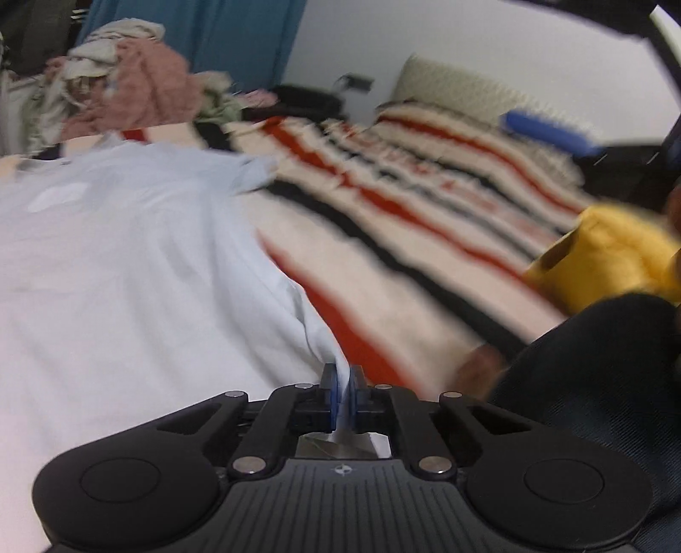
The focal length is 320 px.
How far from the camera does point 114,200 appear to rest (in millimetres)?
287

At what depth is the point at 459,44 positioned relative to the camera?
3.563 ft

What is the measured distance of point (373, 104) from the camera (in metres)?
1.52

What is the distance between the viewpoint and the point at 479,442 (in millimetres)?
64

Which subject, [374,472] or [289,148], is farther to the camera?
[289,148]

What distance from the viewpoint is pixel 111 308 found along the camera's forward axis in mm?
185

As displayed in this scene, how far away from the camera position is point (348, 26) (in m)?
1.36

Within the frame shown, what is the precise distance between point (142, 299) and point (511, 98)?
4.878 feet

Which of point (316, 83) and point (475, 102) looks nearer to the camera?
point (475, 102)

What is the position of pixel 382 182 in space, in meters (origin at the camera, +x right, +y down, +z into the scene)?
(0.080, -0.231, 0.613)

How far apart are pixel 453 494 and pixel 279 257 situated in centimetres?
27.6

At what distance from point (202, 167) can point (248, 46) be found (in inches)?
68.34

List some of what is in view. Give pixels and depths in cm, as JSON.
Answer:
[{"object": "striped blanket", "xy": [426, 221], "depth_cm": 49.9}, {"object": "pale blue T-shirt", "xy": [128, 238], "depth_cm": 24.4}]

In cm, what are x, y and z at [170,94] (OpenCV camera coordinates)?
(-67.5, -78.2, 90.6)

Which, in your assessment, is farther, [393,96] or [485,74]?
[393,96]

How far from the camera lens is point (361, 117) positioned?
62.80 inches

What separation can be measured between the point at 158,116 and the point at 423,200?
1054mm

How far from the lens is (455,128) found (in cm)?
104.9
